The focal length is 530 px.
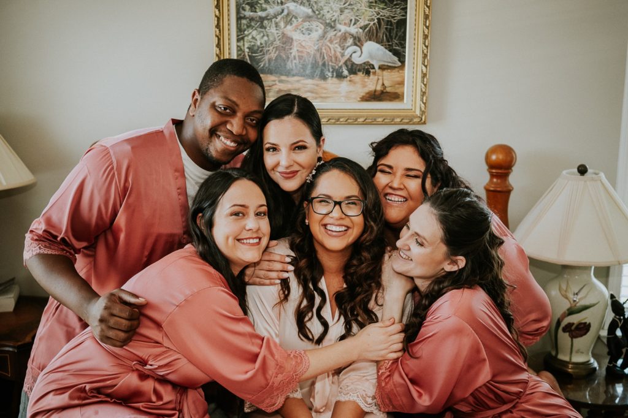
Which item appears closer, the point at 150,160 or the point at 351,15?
the point at 150,160

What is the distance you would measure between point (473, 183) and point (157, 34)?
202 cm

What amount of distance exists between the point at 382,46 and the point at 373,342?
5.89 feet

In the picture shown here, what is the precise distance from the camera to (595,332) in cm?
260

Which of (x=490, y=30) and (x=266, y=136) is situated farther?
(x=490, y=30)

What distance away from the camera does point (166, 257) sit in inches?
71.4

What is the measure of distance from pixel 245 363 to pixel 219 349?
98mm

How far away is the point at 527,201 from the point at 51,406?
2636 millimetres

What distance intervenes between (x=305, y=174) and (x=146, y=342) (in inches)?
36.2

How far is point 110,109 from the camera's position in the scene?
3078mm

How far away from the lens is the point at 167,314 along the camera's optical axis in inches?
65.5

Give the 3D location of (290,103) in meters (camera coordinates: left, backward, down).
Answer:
(0.10, -2.20, -0.44)

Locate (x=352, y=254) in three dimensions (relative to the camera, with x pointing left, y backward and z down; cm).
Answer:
(-16, -218, 19)

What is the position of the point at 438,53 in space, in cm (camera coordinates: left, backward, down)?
(-71, -299, -88)

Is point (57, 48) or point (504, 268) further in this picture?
point (57, 48)

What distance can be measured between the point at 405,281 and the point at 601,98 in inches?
71.5

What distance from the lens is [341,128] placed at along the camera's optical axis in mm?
3090

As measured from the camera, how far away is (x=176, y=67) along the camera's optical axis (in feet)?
9.97

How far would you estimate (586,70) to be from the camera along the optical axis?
2973 mm

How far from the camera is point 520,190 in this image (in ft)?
10.2

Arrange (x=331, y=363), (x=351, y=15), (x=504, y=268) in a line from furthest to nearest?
(x=351, y=15), (x=504, y=268), (x=331, y=363)

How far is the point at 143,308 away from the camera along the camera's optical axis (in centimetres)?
170

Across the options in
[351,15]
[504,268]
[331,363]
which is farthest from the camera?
[351,15]
